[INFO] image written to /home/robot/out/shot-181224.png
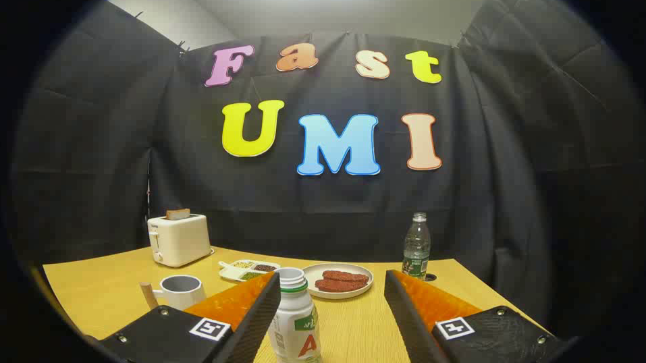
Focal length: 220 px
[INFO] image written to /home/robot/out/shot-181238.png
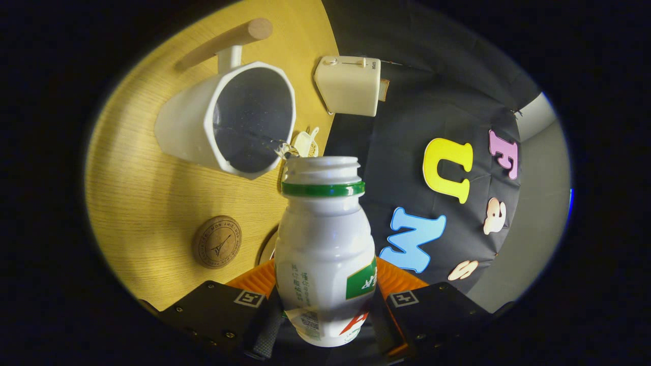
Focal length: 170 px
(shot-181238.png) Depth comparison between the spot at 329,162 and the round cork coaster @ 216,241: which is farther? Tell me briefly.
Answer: The round cork coaster @ 216,241, by depth.
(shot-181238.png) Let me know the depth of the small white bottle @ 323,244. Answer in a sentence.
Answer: It's 7.0 cm away.
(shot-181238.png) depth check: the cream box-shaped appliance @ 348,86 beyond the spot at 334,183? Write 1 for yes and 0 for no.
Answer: 1
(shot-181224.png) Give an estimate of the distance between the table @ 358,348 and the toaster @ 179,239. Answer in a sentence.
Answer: The distance is about 59.4 cm.
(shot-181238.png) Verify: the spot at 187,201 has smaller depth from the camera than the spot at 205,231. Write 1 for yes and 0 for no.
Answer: 1
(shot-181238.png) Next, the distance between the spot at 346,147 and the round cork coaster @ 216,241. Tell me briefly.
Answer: Approximately 61.8 cm.
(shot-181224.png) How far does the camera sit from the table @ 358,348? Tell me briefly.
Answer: Around 24.6 cm.
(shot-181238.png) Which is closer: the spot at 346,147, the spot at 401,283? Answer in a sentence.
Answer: That's the spot at 401,283.
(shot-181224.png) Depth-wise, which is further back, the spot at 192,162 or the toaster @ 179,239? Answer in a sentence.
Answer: It's the spot at 192,162.
